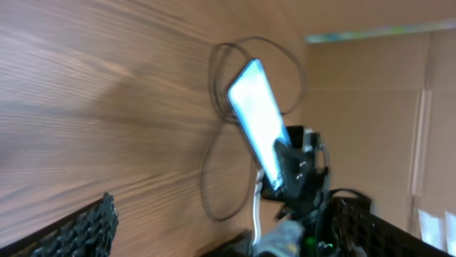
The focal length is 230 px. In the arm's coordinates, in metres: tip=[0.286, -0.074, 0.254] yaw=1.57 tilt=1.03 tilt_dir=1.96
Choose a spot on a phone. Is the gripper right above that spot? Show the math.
Phone: at (252, 102)
Spot straight below the gripper: (12, 141)
Offset right in the picture: about 0.160 m
Offset up in the picture: about 0.043 m
Picture right, in the arm's axes = (cos(yaw), sin(yaw)) = (cos(1.57), sin(1.57)) = (0.001, 1.000)
Picture up, in the arm's axes = (-sin(yaw), cos(yaw)) = (-1.000, 0.001)
Move = offset right * picture right + offset up * picture up = 0.160 * (0.001, 1.000) + 0.043 * (-1.000, 0.001) = (-0.043, 0.160) m
Target = tip + move = (0.286, -0.074) + (-0.043, 0.160) = (0.243, 0.086) m
Length of the move = sqrt((-0.043)^2 + 0.160^2) = 0.166 m
Lined up (within 0.02 m)? 0.166 >= 0.02, so no
